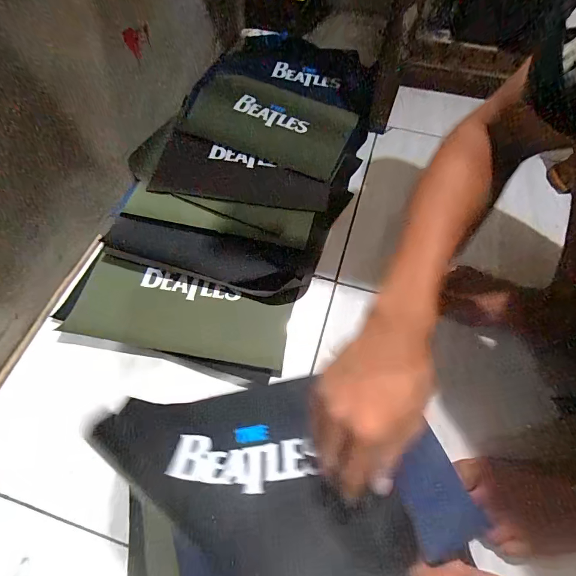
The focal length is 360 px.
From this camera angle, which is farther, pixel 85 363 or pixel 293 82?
pixel 293 82

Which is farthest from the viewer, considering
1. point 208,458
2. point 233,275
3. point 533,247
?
point 533,247

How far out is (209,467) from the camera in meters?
0.36

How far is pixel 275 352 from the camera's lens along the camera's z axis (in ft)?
1.66

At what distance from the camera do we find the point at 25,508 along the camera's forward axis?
415 millimetres

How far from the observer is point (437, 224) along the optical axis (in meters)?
0.31

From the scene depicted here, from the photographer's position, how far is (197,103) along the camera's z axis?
703 mm

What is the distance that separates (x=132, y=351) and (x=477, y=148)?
0.48 metres

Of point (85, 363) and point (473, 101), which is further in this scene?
point (473, 101)

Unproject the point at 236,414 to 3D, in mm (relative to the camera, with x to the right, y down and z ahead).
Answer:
(-58, 142, 405)

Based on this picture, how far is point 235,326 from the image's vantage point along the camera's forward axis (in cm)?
52.9

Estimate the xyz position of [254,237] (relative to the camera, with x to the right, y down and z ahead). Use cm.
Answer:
(-5.7, -8.5, 60.3)

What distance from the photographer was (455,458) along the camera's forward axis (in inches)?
17.50

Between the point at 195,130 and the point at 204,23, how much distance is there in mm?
197

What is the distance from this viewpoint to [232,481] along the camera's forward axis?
350 mm

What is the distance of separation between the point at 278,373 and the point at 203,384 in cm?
10.1

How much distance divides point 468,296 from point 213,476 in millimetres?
406

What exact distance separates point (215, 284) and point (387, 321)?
33.5 cm

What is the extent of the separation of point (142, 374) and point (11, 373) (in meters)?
0.18

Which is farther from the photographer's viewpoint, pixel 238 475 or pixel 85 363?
pixel 85 363

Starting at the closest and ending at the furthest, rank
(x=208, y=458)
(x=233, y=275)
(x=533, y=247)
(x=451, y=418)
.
1. (x=208, y=458)
2. (x=451, y=418)
3. (x=233, y=275)
4. (x=533, y=247)

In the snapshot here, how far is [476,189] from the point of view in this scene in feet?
1.08

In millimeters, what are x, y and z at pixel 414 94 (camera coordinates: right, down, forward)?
(272, -417, 777)
